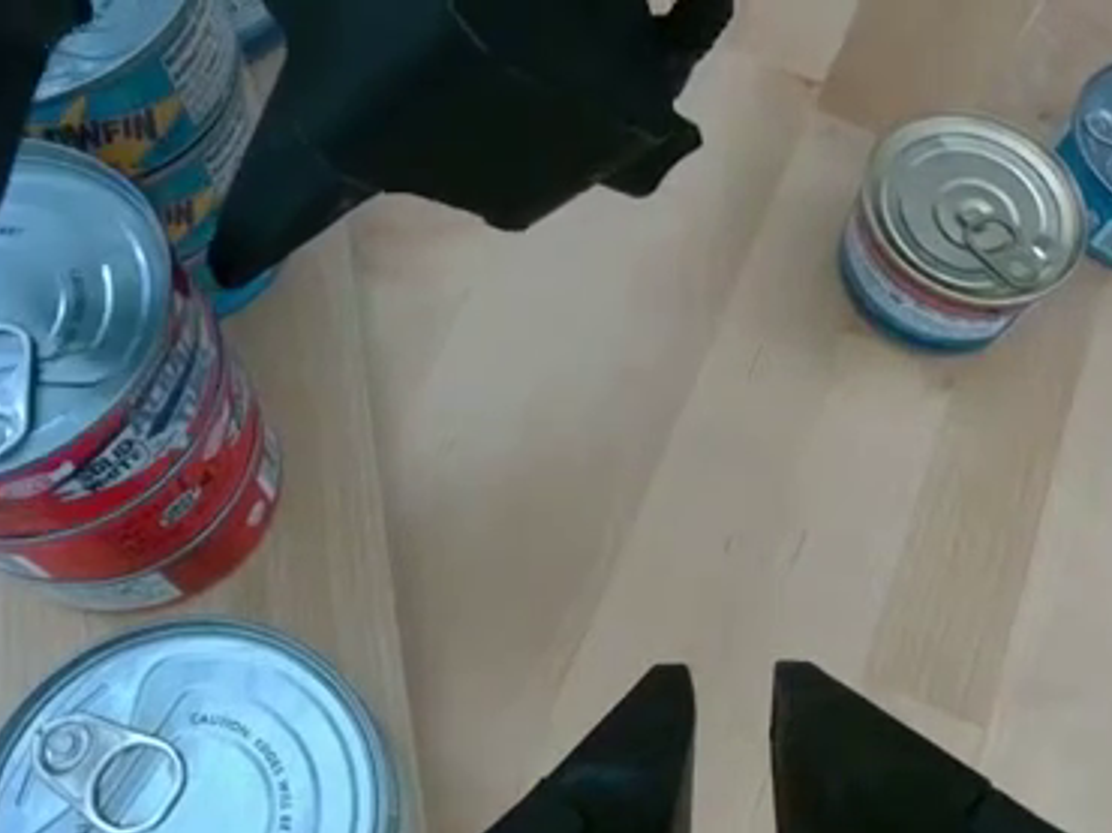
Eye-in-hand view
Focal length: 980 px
### Would the silver-lidded tin seen at 187,765 be right of centre in a horizontally flipped copy of this image?
yes

### Where should a text box go to avoid covering the gold-lidded tin seen at 963,245, right or left?
left

